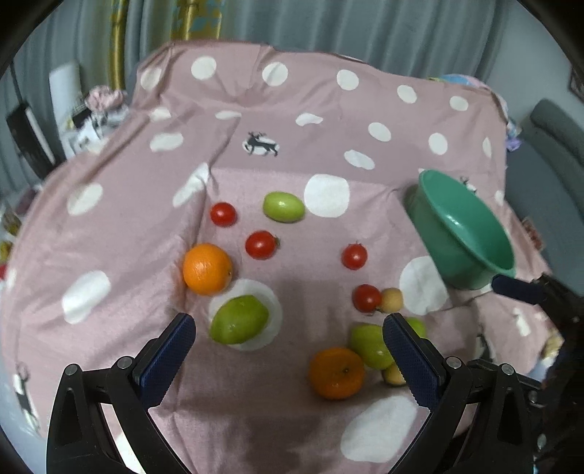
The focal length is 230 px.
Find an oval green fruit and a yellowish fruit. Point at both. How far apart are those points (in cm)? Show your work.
Oval green fruit: pixel (280, 206), depth ~ 25.5 cm
Yellowish fruit: pixel (392, 298), depth ~ 19.5 cm
Gap across the image ~ 14.5 cm
Depth gap = 25.5 - 19.5 = 6.0 cm
Distance = sqrt(gap across the image**2 + depth gap**2) = sqrt(14.5**2 + 6.0**2) = 15.7 cm
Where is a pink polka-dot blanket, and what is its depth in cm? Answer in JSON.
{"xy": [232, 122], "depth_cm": 43.8}
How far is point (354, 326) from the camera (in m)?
0.197
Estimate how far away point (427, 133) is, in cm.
51.4
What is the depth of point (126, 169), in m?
0.289
